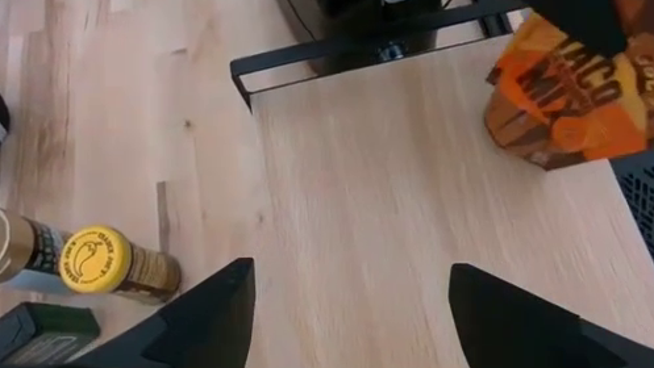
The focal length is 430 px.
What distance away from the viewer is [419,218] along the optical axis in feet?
0.804

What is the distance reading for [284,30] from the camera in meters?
0.482

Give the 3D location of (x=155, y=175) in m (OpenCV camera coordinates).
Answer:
(-0.176, -0.008, 0.434)

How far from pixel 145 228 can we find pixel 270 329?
0.161m

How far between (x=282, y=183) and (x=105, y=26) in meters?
0.390

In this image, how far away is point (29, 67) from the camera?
0.498m

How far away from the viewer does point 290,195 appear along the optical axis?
257mm

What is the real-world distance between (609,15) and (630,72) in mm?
22

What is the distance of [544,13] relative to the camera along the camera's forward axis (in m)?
0.172

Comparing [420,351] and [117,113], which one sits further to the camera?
[117,113]

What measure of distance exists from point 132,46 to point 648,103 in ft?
1.629

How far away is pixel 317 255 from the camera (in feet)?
0.797

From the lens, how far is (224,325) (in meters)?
0.075

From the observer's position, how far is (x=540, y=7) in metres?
0.172

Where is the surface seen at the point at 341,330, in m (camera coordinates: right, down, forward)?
(0.008, 0.079, 0.227)

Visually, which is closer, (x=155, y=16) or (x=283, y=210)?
(x=283, y=210)

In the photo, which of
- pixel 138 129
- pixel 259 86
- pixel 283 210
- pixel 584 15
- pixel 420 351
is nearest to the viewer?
pixel 584 15
